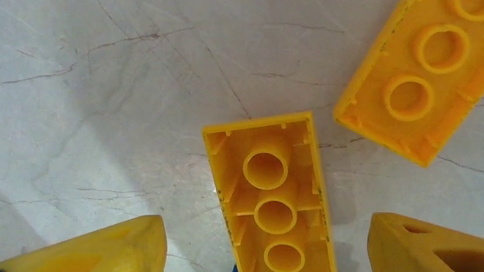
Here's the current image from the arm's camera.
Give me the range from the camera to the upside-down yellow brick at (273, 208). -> about 10.8 centimetres
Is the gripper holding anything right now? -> No, the gripper doesn't appear to be holding anything.
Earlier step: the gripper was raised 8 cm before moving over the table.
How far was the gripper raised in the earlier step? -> The gripper was raised 8 cm.
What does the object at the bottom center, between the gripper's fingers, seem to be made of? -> Hard plastic
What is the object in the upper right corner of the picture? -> An upside-down yellow toy brick
